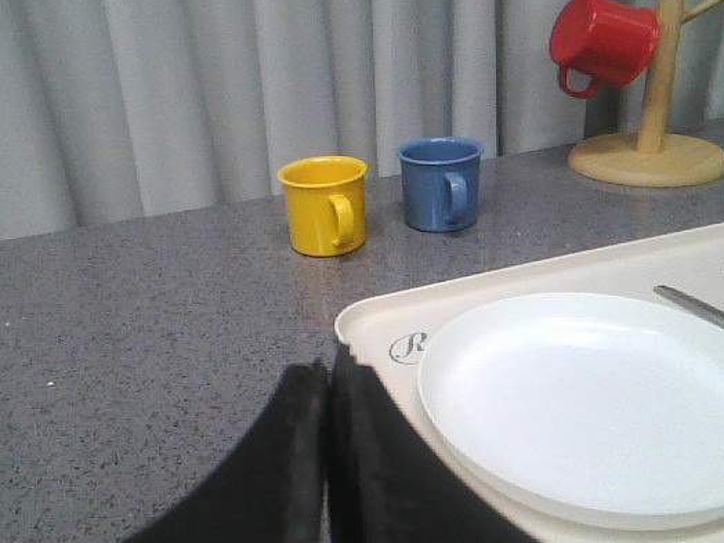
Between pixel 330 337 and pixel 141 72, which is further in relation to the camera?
pixel 141 72

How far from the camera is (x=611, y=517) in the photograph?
0.30 m

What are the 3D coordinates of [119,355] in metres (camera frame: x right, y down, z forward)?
(-0.165, 0.057, 0.458)

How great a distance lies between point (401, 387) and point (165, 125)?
40.2 cm

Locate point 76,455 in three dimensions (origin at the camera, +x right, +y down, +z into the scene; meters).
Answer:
(-0.156, 0.100, 0.369)

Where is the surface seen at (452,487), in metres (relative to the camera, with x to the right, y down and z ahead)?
(0.011, 0.025, 0.080)

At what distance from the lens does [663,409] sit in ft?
1.21

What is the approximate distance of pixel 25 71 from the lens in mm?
606

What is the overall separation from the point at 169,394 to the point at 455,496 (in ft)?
1.20

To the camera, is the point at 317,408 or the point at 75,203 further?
the point at 75,203

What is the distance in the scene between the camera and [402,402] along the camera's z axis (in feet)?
1.29

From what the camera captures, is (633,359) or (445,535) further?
(633,359)

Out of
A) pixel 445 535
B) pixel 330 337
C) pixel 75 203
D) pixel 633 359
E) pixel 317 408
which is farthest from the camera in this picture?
pixel 75 203

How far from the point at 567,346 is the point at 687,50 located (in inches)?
21.48

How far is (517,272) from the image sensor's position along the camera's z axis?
511mm

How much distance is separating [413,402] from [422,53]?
46.7cm

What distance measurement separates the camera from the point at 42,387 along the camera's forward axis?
0.43m

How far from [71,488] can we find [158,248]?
12.28 inches

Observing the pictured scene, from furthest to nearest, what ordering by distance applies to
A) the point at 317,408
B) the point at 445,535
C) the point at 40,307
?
the point at 40,307
the point at 317,408
the point at 445,535

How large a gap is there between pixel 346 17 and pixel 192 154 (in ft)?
0.69

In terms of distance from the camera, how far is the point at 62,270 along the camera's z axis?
0.59 m

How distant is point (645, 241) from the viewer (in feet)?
1.76

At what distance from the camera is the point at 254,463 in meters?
0.08
